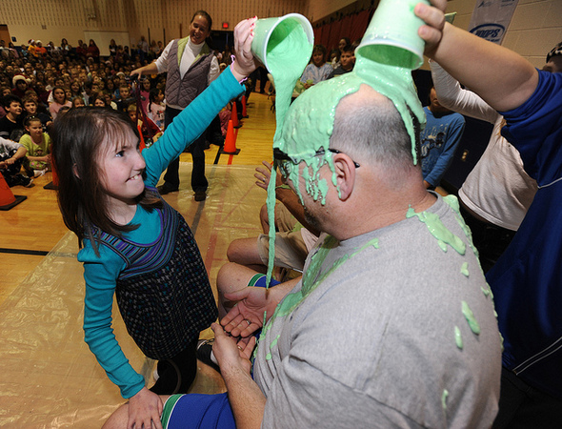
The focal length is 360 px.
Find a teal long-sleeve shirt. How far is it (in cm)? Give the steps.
Pixel: (144, 234)
Opposite edges: (92, 352), (227, 69)
Apparent size = √((227 - 92)² + (352 - 69)²) = 314 px
Physical size ≈ 73.1 cm
Depth = focal length × physical size / apparent size = 360 × 73.1 / 314 = 83.8 cm
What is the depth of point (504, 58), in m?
0.611
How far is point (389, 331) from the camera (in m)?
0.494
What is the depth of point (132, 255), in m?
0.853
